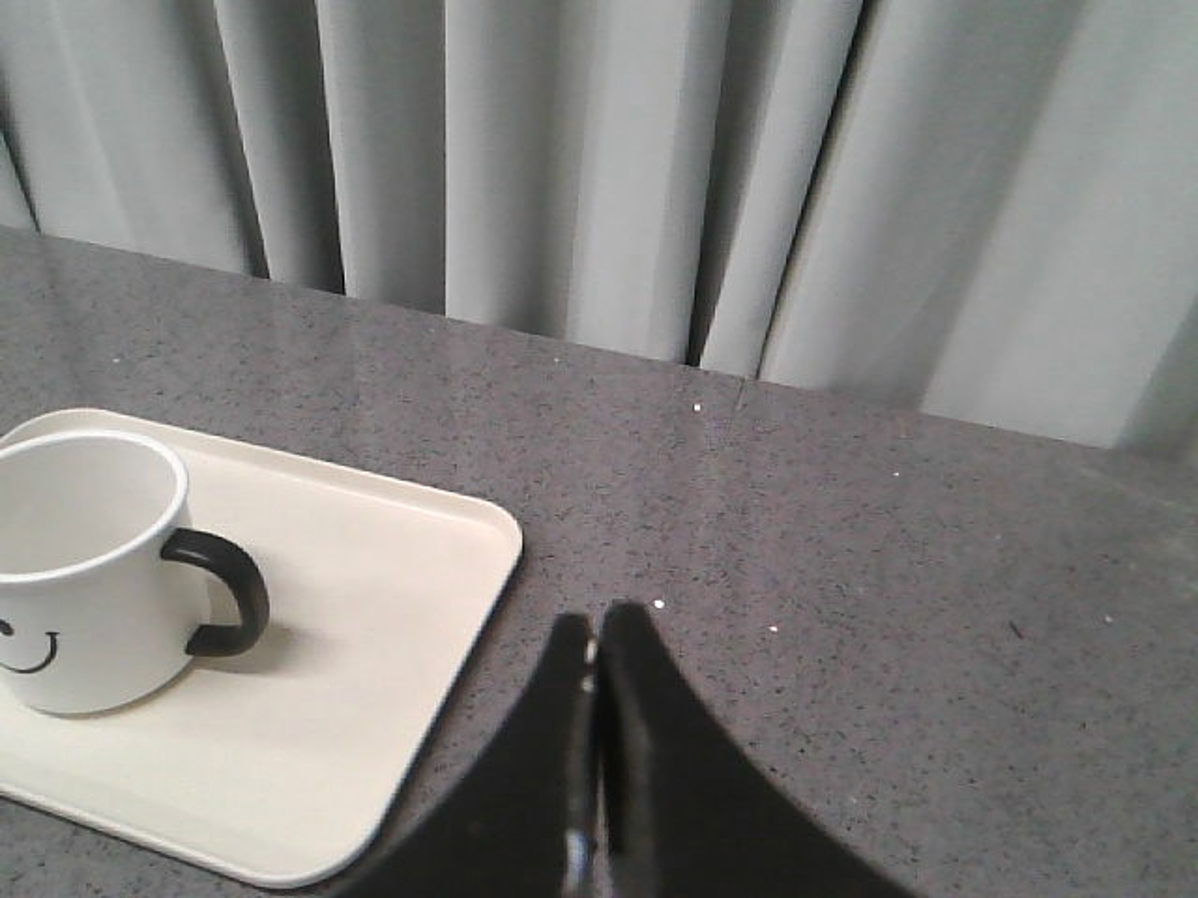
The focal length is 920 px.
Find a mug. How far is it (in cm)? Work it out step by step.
Pixel: (105, 608)
Opposite edges: (134, 434), (134, 698)
Apparent size = 698 − 434 = 264 px
Actual size ≈ 11.1 cm
Depth = focal length × actual size ÷ apparent size = 920 × 11.1 ÷ 264 = 38.7 cm
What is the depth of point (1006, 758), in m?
0.406
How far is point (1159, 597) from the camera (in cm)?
49.7
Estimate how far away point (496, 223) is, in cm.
65.2
